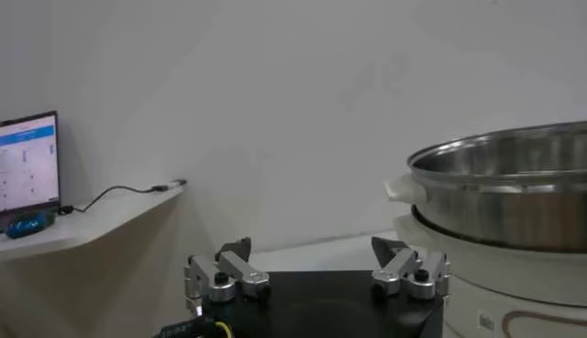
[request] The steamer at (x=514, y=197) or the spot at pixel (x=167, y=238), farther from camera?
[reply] spot at pixel (x=167, y=238)
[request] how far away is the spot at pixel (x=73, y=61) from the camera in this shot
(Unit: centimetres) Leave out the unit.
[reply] 70.8
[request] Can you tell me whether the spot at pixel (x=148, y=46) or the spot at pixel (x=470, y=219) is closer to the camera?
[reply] spot at pixel (x=470, y=219)
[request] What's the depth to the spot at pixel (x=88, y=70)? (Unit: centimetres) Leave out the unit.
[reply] 70.9
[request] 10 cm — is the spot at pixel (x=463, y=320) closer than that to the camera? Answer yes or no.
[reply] no
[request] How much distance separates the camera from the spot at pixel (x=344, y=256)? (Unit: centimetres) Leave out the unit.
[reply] 65.7
